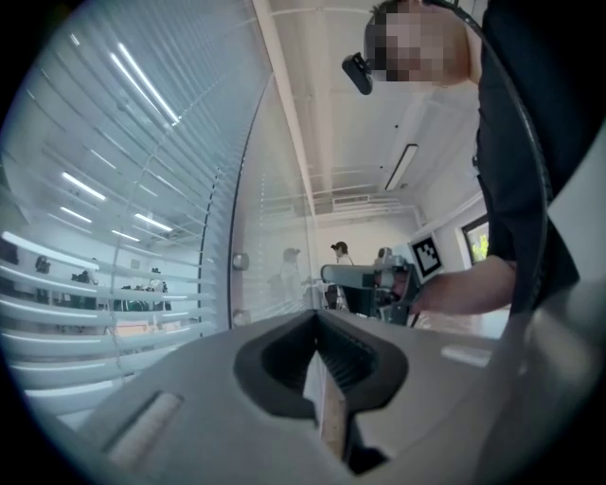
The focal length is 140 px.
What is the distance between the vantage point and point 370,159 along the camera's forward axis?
2.514 m

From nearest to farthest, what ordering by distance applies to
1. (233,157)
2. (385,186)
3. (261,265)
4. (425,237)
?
1. (425,237)
2. (233,157)
3. (261,265)
4. (385,186)

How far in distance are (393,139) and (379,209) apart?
159.1 cm

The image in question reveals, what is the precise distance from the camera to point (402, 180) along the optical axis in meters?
2.906

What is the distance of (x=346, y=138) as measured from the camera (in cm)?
211.9

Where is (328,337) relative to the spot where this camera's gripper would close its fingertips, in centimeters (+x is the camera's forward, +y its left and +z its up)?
(-2.5, -0.7, -1.2)

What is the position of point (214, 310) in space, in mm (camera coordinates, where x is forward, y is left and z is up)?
(188, 143, -110)

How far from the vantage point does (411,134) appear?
1830mm

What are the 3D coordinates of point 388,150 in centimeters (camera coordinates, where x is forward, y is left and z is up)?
(226.1, -157.8, 173.2)

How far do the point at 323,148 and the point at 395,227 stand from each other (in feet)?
8.606

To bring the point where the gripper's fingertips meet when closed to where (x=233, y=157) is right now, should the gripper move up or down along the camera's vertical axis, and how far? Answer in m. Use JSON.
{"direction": "up", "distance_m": 0.244}

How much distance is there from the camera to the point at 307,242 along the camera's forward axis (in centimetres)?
133.2

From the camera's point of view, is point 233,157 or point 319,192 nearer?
point 233,157

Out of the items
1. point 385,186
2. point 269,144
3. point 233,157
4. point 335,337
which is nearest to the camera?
point 335,337

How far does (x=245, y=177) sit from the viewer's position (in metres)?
0.307

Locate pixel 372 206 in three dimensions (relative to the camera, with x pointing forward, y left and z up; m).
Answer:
(3.237, -1.600, 0.828)

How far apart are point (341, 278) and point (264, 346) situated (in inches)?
6.05

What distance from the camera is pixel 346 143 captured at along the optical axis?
221.2cm

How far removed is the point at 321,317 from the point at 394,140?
3157 mm

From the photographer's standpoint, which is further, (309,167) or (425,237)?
(309,167)

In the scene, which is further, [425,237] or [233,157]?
[233,157]

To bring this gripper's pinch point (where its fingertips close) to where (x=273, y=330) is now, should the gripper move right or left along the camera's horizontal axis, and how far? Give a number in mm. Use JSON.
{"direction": "left", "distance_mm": 27}

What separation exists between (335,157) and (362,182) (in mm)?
995

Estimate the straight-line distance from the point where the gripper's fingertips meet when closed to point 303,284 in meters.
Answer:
0.833

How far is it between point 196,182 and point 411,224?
14.235 feet

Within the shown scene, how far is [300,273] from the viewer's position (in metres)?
0.888

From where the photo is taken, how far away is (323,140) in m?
2.163
